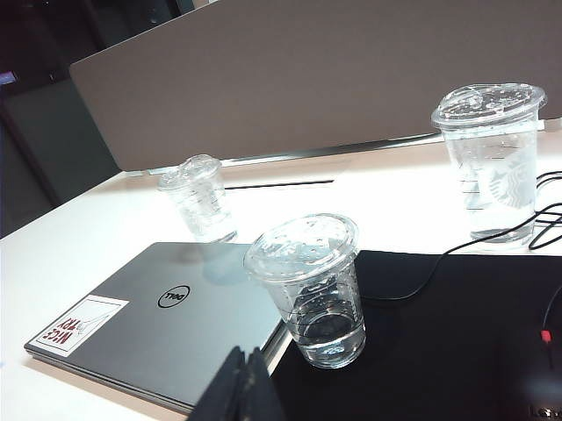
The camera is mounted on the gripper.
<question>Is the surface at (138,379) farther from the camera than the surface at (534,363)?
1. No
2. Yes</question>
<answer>2. Yes</answer>
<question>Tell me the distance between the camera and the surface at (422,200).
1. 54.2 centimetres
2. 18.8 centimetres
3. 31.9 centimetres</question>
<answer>1. 54.2 centimetres</answer>
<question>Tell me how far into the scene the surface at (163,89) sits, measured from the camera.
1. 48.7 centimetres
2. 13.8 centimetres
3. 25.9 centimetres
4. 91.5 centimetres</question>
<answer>4. 91.5 centimetres</answer>
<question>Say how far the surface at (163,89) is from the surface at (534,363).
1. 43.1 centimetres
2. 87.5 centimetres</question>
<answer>2. 87.5 centimetres</answer>
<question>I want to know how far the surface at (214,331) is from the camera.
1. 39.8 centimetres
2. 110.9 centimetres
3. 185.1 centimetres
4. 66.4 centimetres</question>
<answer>1. 39.8 centimetres</answer>
